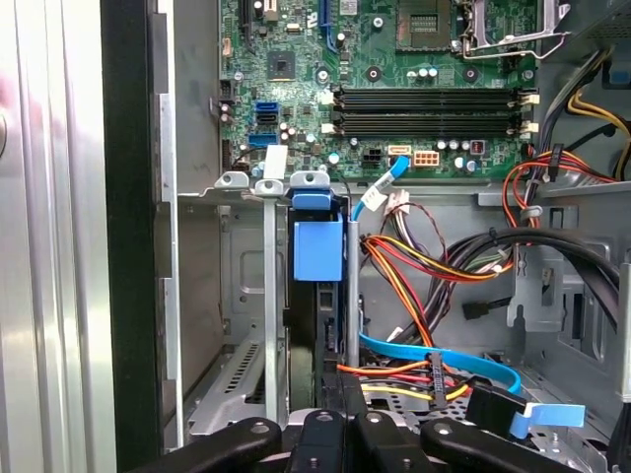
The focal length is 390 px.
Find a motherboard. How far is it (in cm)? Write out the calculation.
Position in the image: (358, 84)
Endpoints: (221, 90), (534, 90)
Size in the image = 534 - 221 = 313 px
Real size ≈ 23.7 cm
Distance from the camera = focal length * real size / size in the image = 390 * 23.7 / 313 = 29.5 cm
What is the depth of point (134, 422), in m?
0.162
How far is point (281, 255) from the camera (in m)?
0.179
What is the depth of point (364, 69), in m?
0.302
